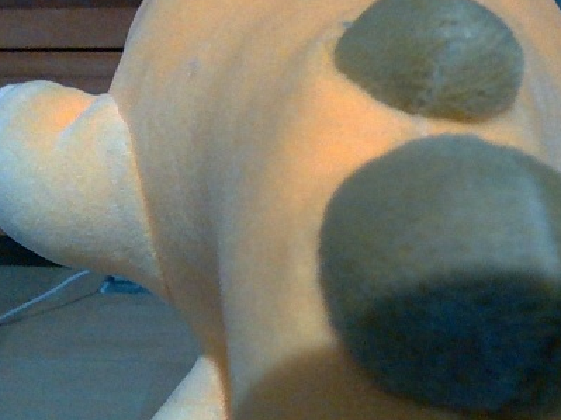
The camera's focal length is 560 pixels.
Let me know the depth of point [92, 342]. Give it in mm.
871
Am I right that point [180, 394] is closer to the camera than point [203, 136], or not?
no
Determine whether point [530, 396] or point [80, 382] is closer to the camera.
point [530, 396]
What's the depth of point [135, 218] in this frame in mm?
111
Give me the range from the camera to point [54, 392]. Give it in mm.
784
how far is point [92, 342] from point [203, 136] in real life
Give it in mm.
857
